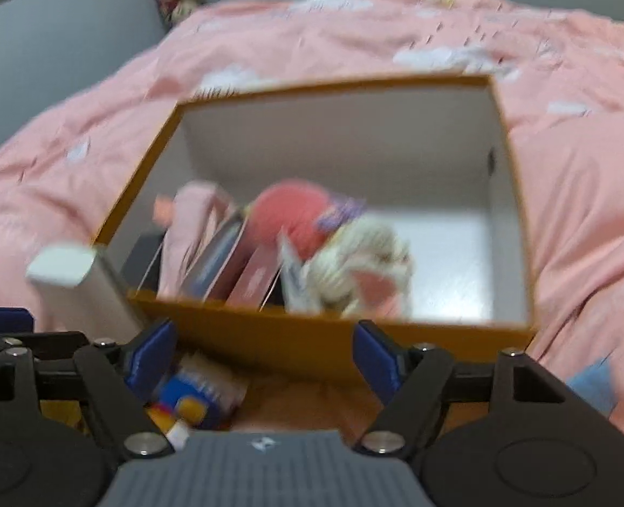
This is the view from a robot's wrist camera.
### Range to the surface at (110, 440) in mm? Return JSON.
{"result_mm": 56}

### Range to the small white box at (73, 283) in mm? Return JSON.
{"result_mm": 193}

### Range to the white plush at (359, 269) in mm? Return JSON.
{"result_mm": 247}

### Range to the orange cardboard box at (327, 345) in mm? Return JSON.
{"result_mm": 222}

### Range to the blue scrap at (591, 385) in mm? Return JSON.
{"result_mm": 162}

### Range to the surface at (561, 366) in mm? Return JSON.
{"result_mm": 195}

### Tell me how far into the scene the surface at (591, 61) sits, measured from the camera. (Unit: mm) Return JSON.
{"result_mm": 657}

